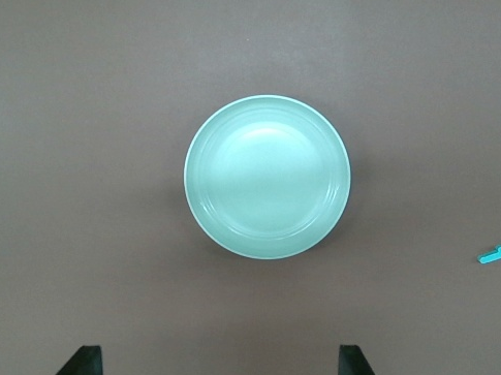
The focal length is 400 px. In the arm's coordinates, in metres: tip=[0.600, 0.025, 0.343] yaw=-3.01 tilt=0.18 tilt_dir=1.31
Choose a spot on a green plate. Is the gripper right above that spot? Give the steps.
Green plate: pixel (268, 164)
Where the gripper would land: (257, 184)
Offset right in the image ~ 0.013 m
Offset up in the image ~ 0.024 m
Image right, in the arm's axes = (cos(yaw), sin(yaw)) = (cos(-3.01), sin(-3.01)) = (-0.991, -0.131)
Image up, in the arm's axes = (-sin(yaw), cos(yaw)) = (0.131, -0.991)
Move = offset right * image right + offset up * image up = 0.013 * (-0.991, -0.131) + 0.024 * (0.131, -0.991) = (-0.010, -0.025) m
Target = tip + move = (0.600, 0.025) + (-0.010, -0.025) = (0.590, 0.000) m
Length of the move = sqrt((-0.010)**2 + (-0.025)**2) = 0.027 m
Lined up (within 0.02 m)? 0.027 >= 0.02, so no
